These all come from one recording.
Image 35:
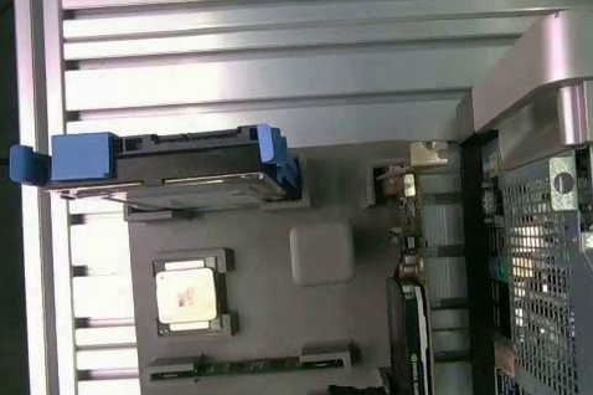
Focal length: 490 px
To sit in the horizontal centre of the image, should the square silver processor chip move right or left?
right
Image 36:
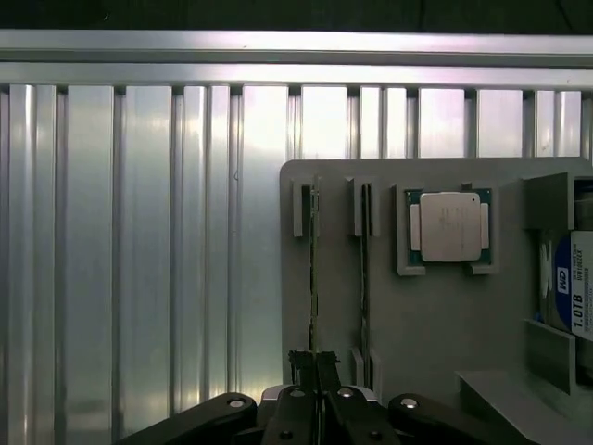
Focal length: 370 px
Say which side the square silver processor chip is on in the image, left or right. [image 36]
right
